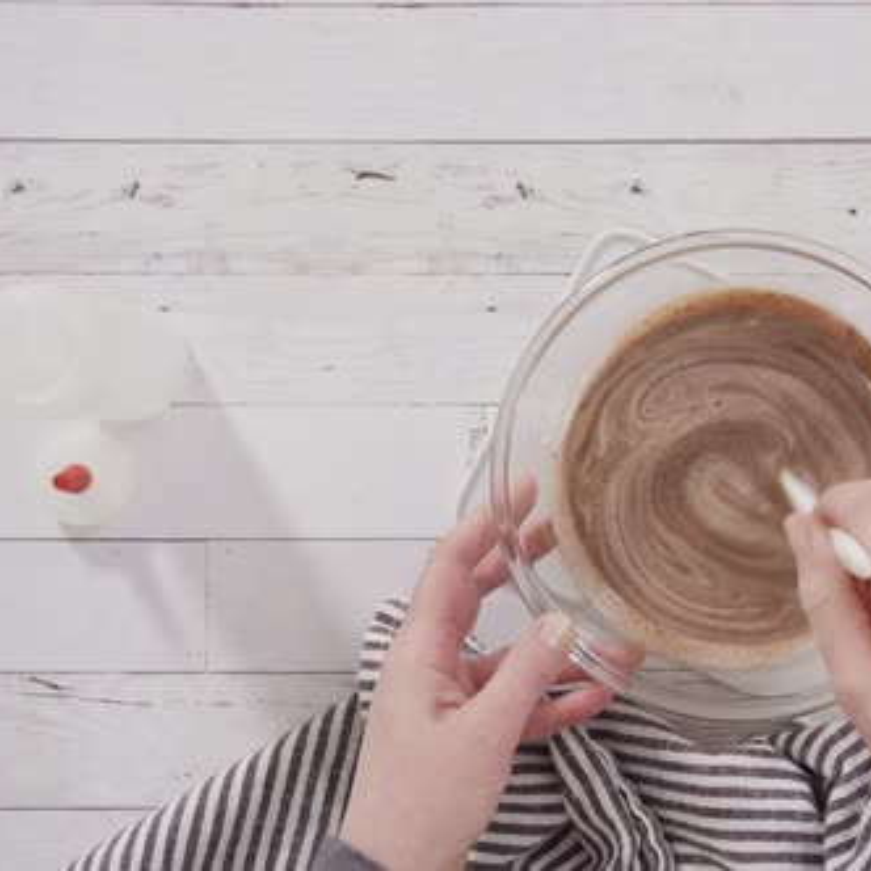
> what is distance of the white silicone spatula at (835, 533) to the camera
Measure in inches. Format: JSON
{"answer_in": 29.8}
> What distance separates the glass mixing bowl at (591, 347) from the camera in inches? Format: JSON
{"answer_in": 34.1}
